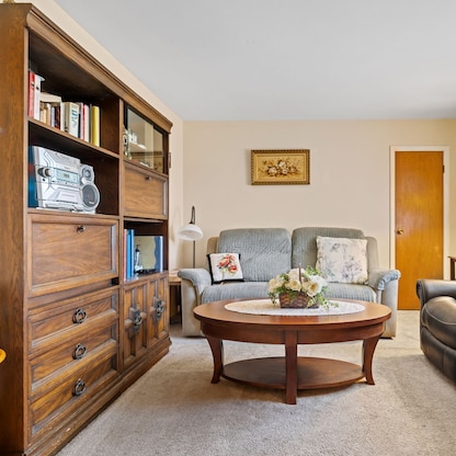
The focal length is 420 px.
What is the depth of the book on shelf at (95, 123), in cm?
237.1
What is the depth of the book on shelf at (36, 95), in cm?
176.5
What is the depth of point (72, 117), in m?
2.135
